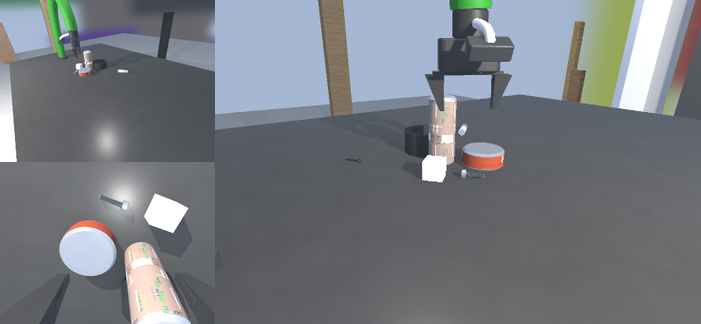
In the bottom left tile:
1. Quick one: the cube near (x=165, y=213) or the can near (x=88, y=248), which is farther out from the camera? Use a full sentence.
Of the two, the can near (x=88, y=248) and the cube near (x=165, y=213), the farther is the can.
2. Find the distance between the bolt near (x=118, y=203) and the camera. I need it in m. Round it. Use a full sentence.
The bolt near (x=118, y=203) appears at a camera distance of 0.19 meters.
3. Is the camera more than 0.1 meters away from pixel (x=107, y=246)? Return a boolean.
True
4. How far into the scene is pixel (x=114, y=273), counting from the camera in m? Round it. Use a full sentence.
Looking through the camera, pixel (x=114, y=273) is about 0.26 meters away.
